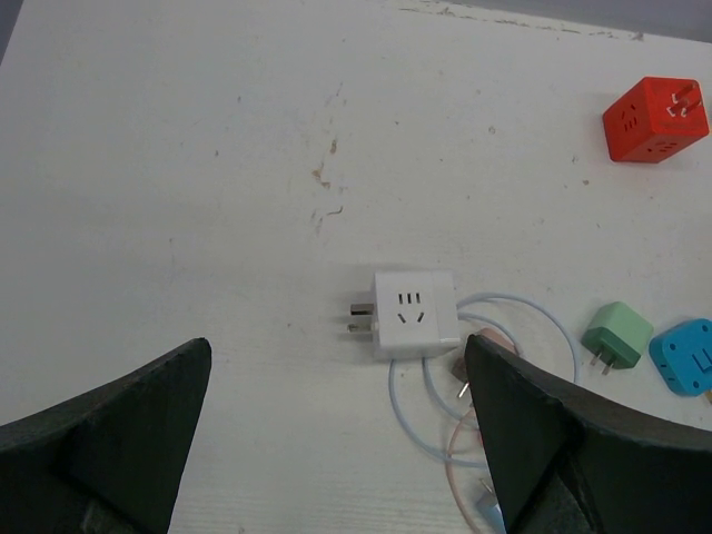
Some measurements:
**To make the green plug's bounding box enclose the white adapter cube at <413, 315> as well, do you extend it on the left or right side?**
left

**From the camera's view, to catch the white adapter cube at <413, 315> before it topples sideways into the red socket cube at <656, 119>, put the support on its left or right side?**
right

